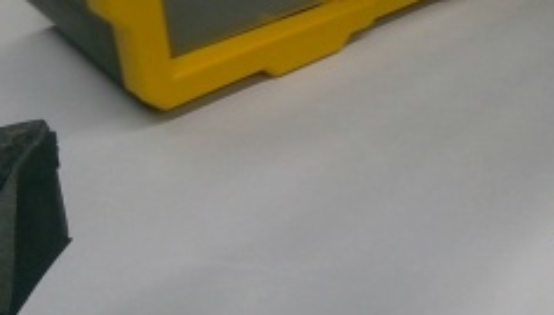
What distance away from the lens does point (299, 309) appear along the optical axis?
0.168 m

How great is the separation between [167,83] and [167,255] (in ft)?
0.284

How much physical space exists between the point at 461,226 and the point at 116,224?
13.4 centimetres

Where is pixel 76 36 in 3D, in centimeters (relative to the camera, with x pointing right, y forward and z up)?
(-10.3, 26.7, 6.2)

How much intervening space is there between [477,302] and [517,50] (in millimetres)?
200

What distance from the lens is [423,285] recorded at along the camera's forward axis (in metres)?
0.175

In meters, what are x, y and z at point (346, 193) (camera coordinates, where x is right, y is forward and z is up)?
(0.029, 0.211, -0.015)

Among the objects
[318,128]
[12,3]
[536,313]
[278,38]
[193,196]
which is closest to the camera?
[536,313]

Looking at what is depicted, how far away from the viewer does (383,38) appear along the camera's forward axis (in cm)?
32.2

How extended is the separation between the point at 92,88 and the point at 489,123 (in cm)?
20.6

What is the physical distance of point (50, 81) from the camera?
281 millimetres

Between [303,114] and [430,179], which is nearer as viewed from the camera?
[430,179]

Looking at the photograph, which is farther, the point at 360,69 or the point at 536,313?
the point at 360,69

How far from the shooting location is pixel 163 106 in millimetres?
242

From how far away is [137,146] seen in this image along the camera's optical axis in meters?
0.236

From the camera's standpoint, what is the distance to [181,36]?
0.795ft

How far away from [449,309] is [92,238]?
13.1 cm

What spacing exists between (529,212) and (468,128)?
0.193ft

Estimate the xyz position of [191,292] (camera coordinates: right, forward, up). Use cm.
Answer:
(-2.9, 17.3, -4.6)

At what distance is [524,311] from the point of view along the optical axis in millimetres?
166

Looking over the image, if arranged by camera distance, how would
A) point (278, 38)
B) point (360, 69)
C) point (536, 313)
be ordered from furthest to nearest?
point (360, 69) > point (278, 38) > point (536, 313)

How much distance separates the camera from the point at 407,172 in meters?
0.222
